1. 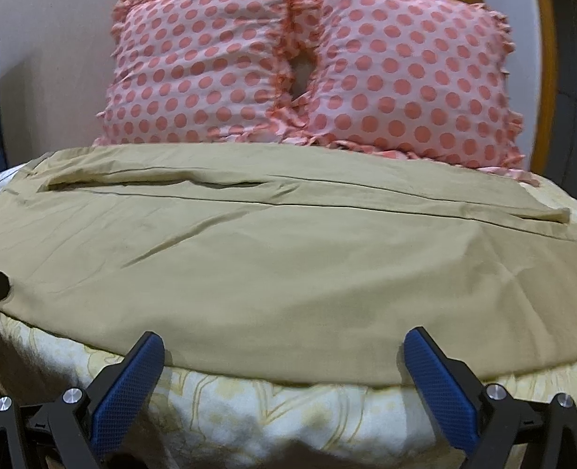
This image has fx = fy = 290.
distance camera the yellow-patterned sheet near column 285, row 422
87mm.
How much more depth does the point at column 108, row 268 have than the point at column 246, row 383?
57mm.
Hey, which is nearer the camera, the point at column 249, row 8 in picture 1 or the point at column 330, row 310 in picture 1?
The point at column 330, row 310 in picture 1.
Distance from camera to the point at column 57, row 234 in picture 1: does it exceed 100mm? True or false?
True.
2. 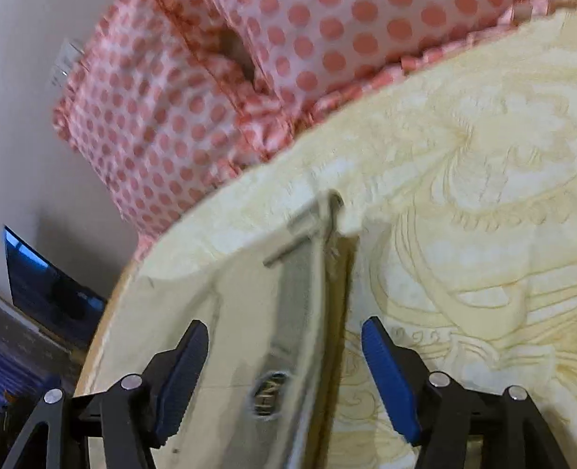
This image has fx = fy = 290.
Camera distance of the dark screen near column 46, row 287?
836mm.
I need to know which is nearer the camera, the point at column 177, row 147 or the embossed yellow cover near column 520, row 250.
The embossed yellow cover near column 520, row 250.
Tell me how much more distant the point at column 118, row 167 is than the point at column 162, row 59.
135mm.
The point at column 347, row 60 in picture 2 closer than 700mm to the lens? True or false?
True.
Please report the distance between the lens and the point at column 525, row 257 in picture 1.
176mm.
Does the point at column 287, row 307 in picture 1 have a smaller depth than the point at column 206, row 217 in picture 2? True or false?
True.
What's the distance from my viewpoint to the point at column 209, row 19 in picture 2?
373mm.
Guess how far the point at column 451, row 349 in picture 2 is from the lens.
95mm.
